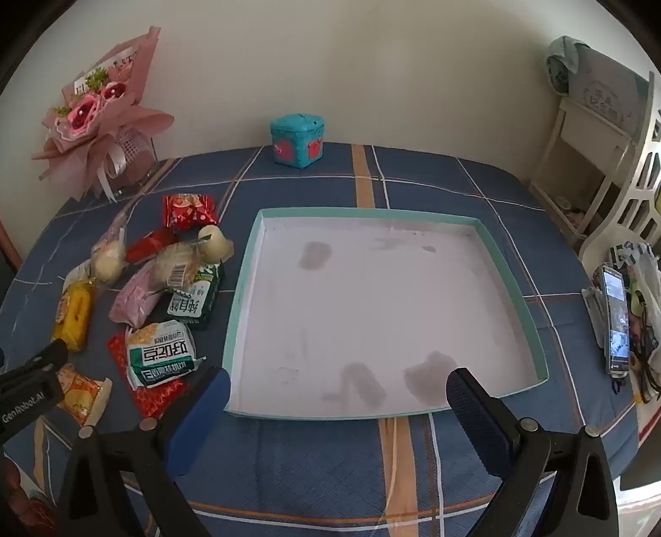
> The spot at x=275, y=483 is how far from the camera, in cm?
About 14 cm
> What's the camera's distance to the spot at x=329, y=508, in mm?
About 128 mm
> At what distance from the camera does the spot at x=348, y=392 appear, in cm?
About 19 cm
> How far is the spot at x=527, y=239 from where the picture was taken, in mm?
About 340 mm
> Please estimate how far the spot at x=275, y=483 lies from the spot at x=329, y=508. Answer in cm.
About 4 cm
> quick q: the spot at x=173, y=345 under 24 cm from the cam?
Yes
